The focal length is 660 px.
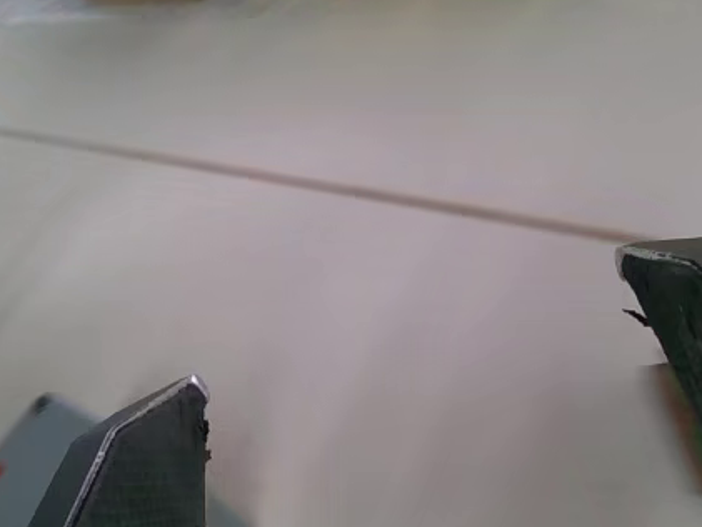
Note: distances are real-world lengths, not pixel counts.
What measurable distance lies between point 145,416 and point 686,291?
0.07 metres

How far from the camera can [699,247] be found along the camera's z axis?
0.08 m

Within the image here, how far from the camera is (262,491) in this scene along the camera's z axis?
0.708 feet

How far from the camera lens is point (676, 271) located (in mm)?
83

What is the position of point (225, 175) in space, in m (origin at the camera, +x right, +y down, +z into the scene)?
(-0.063, -0.044, 0.338)

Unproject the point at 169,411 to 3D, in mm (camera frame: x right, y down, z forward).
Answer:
(-26, 21, 95)

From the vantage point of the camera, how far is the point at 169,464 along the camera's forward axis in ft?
0.29

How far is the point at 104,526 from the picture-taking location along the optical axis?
0.228 ft

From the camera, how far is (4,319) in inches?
11.39

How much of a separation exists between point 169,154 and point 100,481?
30.6cm

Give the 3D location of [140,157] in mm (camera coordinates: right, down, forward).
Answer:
(-114, -57, 363)

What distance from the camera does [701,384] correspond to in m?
0.08

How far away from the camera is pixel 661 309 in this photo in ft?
0.30

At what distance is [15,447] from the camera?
0.755 ft
